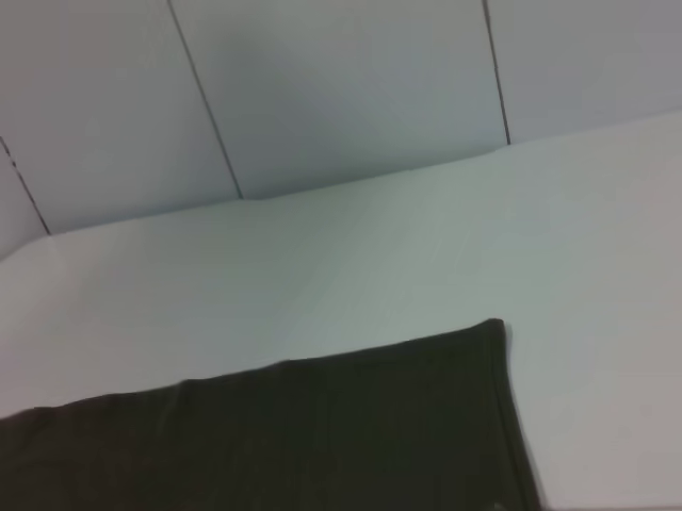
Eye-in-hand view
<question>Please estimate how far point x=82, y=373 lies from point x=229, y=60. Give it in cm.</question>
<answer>46.4 centimeters</answer>
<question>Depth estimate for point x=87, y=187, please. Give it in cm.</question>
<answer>102.6 centimeters</answer>
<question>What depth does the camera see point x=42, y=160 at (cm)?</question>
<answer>102.4 centimeters</answer>
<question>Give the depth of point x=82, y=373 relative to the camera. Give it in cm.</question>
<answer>60.5 centimeters</answer>
